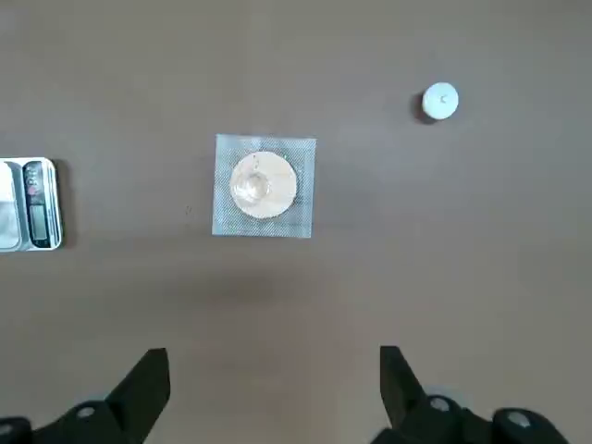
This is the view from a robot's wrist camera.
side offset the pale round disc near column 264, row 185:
1.3 in to the left.
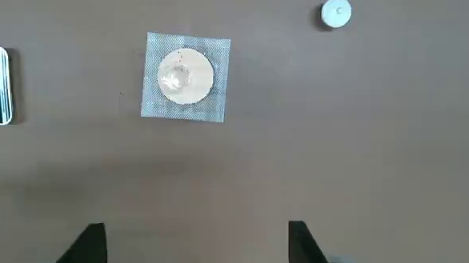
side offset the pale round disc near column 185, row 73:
1.6 in to the left.
